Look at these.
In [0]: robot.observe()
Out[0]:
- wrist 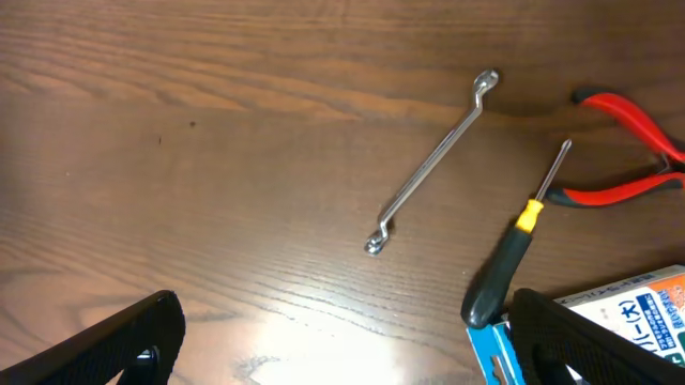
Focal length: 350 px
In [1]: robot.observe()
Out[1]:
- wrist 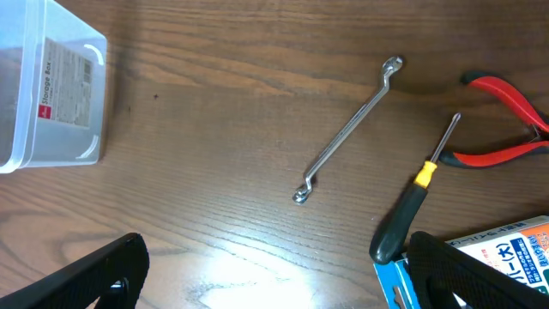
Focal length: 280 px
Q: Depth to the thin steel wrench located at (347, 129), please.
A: 269 mm
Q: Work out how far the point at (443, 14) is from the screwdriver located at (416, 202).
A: 176 mm
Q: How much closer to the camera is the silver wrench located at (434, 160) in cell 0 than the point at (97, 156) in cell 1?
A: 63 mm
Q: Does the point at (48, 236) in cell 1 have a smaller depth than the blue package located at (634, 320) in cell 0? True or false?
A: false
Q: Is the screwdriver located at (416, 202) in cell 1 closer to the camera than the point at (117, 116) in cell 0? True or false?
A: true
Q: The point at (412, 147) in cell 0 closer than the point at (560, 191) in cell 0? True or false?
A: false
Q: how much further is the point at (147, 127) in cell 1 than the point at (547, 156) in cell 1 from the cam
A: 93 mm
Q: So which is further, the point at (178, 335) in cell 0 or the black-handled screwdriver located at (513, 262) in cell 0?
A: the black-handled screwdriver located at (513, 262) in cell 0
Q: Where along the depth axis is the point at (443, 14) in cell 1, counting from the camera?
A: 256 mm
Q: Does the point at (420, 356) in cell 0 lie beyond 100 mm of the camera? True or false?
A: true
